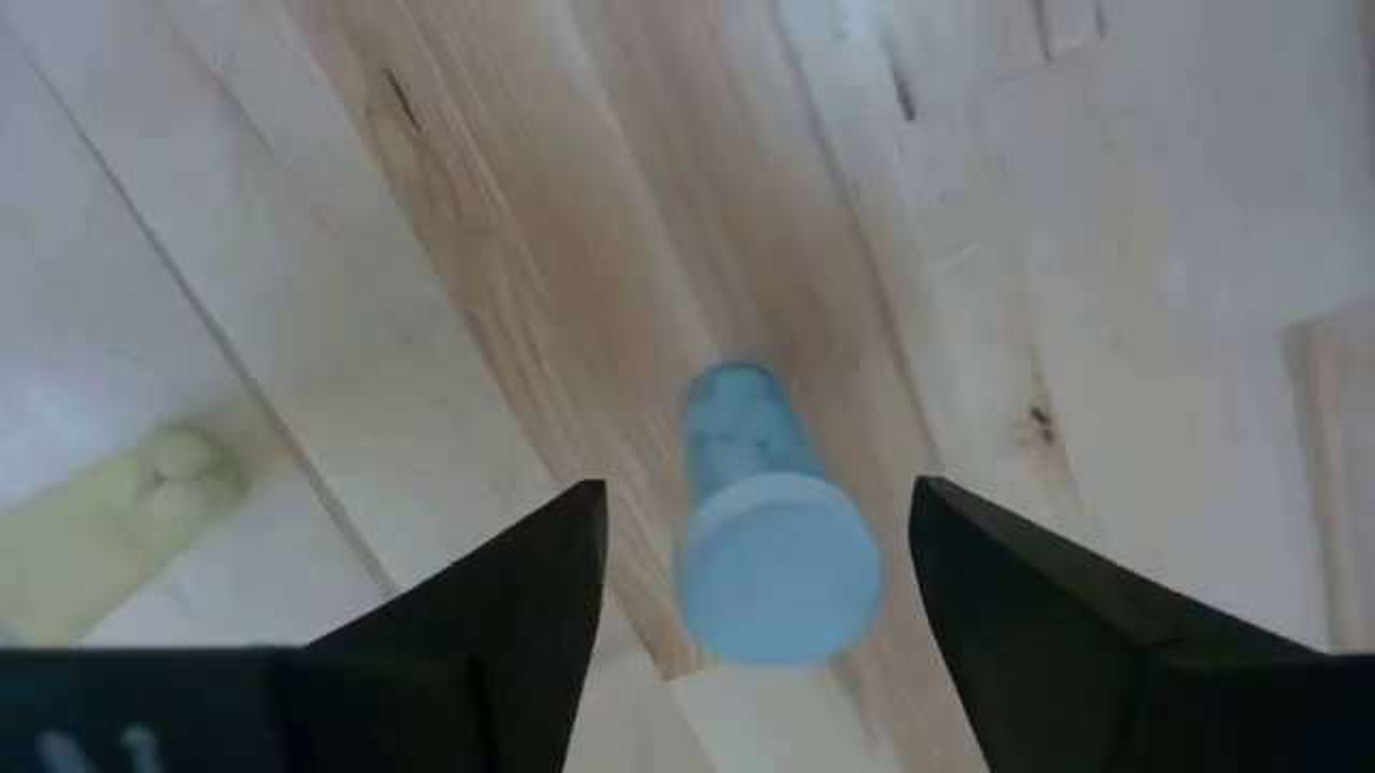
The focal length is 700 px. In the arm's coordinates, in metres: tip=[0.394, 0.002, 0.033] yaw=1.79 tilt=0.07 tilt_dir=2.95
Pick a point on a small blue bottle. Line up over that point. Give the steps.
Small blue bottle: pixel (757, 509)
Where the gripper would land: (764, 509)
Error right in the image ≈ -0.004 m
Error up in the image ≈ 0.013 m
Image right, in the arm's axes = (cos(yaw), sin(yaw)) = (cos(1.79), sin(1.79)) = (-0.217, 0.976)
Image up, in the arm's axes = (-sin(yaw), cos(yaw)) = (-0.976, -0.217)
Move = error right * image right + error up * image up = -0.004 * (-0.217, 0.976) + 0.013 * (-0.976, -0.217) = (-0.012, -0.007) m
Goal = tip + move = (0.394, 0.002) + (-0.012, -0.007) = (0.382, -0.005) m
Distance to move = sqrt((-0.012)^2 + (-0.007)^2) = 0.014 m
Lined up to begin with (within 0.02 m)? 0.014 < 0.02, so yes
